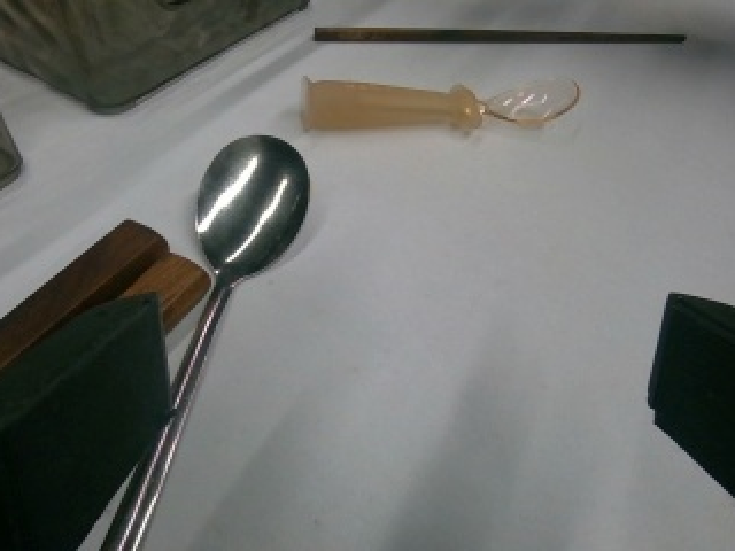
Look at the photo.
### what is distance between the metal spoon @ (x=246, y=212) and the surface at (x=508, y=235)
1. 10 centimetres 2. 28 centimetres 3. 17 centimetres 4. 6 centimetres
1

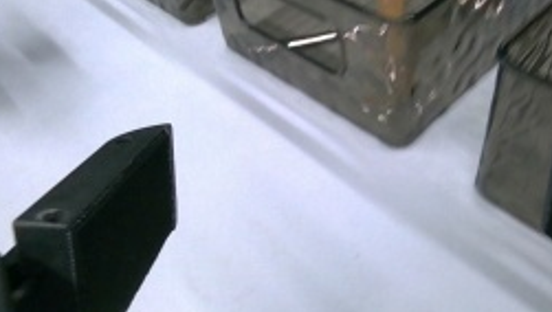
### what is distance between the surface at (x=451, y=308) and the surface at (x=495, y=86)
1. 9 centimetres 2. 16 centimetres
1

